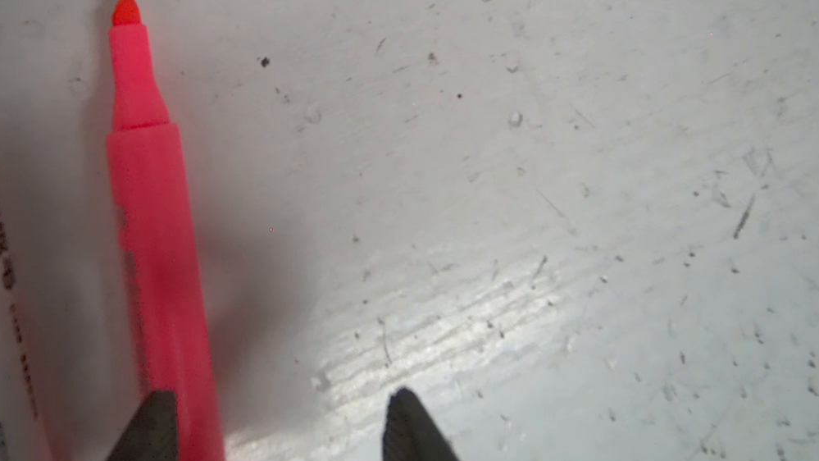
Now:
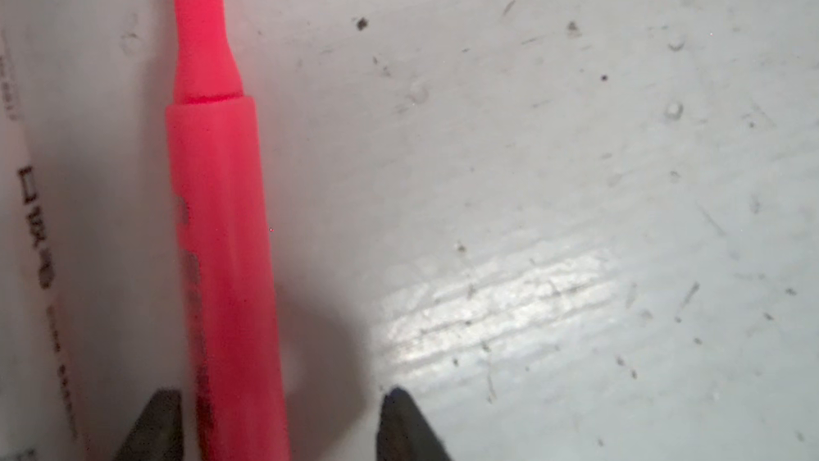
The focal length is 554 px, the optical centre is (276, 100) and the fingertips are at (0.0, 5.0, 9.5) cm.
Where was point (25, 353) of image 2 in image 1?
out of view
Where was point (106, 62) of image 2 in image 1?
[56, 102]
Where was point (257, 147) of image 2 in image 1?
[182, 164]
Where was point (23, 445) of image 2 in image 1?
out of view
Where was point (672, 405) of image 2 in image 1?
[534, 359]
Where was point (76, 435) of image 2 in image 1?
[36, 413]
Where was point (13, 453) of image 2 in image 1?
out of view
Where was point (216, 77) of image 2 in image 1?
[146, 109]
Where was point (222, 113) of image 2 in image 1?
[152, 138]
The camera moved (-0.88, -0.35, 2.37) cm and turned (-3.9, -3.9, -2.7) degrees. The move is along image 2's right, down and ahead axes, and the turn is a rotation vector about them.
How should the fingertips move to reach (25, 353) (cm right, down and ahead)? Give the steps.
Same point in image 1: out of view, so can't triangulate
Depth: about 8.5 cm
Right of the camera: about -3.9 cm
Down from the camera: about 3.6 cm
Offset = (right, down, depth) - fingertips = (-3.9, 3.6, 8.5) - (0.0, 5.0, 9.5) = (-3.9, -1.4, -1.0) cm
Would closing now pinch that exact spot? maybe
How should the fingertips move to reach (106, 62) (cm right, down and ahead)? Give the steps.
Same point in image 1: (56, 102)
Lens distortion: small
Corrected for the turn = (56, 102) rotated by (3.9, 3.9, 2.7) degrees = (99, 55)
Disparity in x = 99 - 106 = -7 px, too small to triangulate
Depth: about 9.6 cm
Right of the camera = (x - centre x) * depth / focal length = (106 - 276) * 9.6 / 554 = -2.9 cm
Down from the camera = (y - centre y) * depth / focal length = (62 - 100) * 9.6 / 554 = -0.7 cm
Offset = (right, down, depth) - fingertips = (-2.9, -0.7, 9.6) - (0.0, 5.0, 9.5) = (-2.9, -5.7, 0.1) cm
Would closing now pinch that exact spot? no
